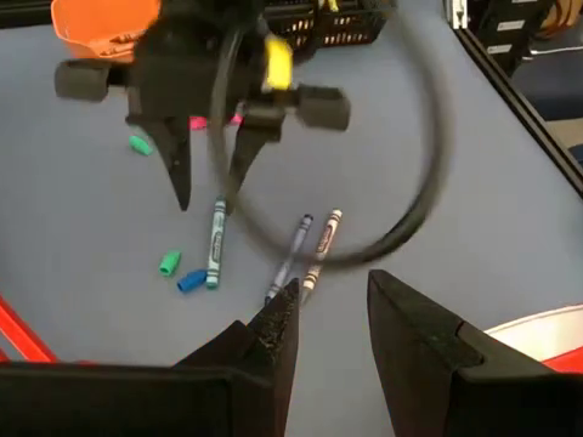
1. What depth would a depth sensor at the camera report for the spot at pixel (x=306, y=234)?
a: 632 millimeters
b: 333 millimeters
b
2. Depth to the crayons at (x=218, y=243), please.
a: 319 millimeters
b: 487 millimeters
a
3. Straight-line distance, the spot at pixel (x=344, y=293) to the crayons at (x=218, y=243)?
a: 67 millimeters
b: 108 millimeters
b
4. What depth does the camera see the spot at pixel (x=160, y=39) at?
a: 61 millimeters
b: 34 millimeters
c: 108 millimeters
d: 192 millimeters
d
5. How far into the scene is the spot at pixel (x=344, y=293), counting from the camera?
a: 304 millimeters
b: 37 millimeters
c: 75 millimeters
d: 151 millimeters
a
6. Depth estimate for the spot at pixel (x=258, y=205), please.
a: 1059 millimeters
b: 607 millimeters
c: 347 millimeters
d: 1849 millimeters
c
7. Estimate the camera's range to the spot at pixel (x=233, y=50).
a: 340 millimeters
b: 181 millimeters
b
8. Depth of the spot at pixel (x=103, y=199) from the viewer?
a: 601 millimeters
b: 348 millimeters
b
